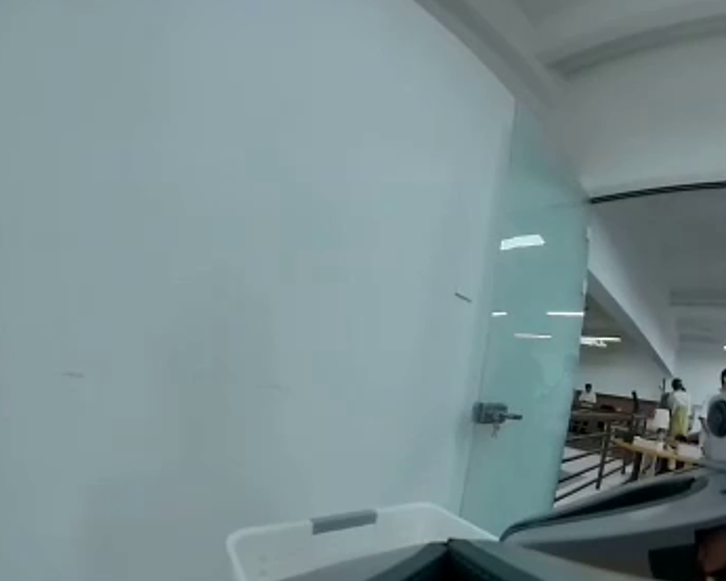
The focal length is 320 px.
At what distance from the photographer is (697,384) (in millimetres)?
2787

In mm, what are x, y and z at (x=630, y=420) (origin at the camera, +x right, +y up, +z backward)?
(2877, -1265, -2440)

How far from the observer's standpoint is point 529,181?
131.4 cm

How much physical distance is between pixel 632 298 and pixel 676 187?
1.963 m

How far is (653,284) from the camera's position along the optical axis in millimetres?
2960

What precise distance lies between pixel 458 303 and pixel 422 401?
0.370 m

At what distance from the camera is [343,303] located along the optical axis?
864 mm

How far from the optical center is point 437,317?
3.377ft

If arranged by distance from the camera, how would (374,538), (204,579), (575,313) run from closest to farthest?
1. (374,538)
2. (204,579)
3. (575,313)

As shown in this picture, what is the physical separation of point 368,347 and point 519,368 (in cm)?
66.3

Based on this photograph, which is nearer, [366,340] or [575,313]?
[366,340]

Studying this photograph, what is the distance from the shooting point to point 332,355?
0.829 m

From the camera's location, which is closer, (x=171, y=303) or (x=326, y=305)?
(x=171, y=303)

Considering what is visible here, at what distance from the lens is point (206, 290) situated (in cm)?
69.9

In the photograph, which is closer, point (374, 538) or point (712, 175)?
point (374, 538)

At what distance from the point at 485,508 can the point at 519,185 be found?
1341 mm

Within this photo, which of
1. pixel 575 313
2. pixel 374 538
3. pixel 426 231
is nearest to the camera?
pixel 374 538

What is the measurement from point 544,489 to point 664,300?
12.903 feet

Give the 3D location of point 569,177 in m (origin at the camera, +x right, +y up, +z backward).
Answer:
(1.052, 0.679, -1.515)

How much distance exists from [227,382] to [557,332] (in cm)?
136.3

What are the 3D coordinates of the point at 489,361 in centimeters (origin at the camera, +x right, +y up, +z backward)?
(44.4, -24.0, -104.1)

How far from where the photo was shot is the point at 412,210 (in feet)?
3.320

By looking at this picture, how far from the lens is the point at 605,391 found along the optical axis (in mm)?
3256
